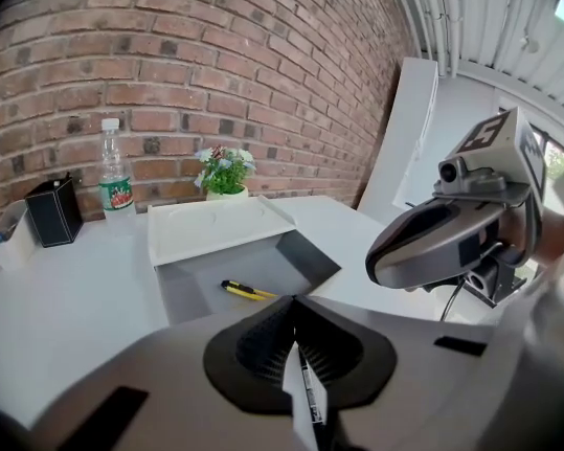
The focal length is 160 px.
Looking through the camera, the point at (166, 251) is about 175 mm away.
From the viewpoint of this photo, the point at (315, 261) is 277 mm away.
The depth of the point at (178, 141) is 329 mm.
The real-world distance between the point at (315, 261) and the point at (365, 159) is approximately 1121 mm.
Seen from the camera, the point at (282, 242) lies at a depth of 326 mm.
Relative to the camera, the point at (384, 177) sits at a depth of 1027 mm.
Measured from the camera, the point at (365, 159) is 1053 mm away.
